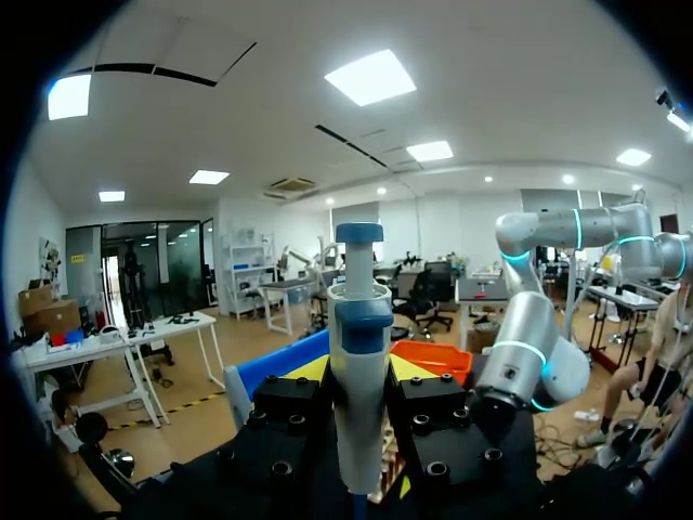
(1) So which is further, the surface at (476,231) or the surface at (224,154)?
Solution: The surface at (476,231)
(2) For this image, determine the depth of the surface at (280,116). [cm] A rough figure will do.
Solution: 187 cm
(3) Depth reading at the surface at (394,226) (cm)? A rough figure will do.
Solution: 565 cm
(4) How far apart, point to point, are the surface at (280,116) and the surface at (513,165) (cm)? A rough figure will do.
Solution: 351 cm
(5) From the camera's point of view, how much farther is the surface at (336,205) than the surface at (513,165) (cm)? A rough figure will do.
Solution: 310 cm
